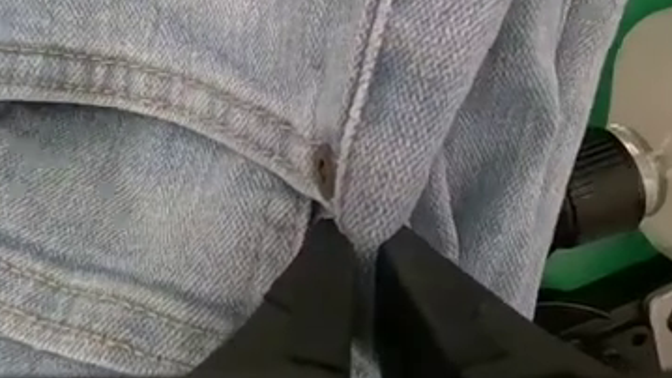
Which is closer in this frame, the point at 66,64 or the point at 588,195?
the point at 66,64

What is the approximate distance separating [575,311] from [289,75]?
138mm

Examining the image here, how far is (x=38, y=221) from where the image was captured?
0.11 m

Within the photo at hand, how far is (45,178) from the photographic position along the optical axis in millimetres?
111

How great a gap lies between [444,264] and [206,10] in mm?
63

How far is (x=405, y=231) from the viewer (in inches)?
3.80

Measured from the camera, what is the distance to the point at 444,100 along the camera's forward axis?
10.7 cm

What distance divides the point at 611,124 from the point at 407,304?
141mm

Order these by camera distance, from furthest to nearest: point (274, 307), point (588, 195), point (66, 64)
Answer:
point (588, 195)
point (66, 64)
point (274, 307)

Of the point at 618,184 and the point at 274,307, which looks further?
the point at 618,184

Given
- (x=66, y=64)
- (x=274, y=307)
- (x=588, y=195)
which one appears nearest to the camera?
(x=274, y=307)

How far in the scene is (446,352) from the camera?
0.07 meters

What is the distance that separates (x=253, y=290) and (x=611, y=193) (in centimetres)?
11.5

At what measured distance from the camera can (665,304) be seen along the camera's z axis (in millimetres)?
202

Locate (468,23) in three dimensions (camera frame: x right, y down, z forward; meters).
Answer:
(0.023, -0.029, 0.105)

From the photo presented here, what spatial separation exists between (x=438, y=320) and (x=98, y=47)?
0.07 meters

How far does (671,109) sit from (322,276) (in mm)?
148

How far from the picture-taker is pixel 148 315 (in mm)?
117

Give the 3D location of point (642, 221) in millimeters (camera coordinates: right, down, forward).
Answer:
(96, 10, 196)

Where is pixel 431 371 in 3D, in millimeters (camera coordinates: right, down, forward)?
(11, 22, 75)

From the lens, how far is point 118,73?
0.348ft

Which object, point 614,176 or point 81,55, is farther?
point 614,176

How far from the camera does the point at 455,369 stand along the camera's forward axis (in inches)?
2.59
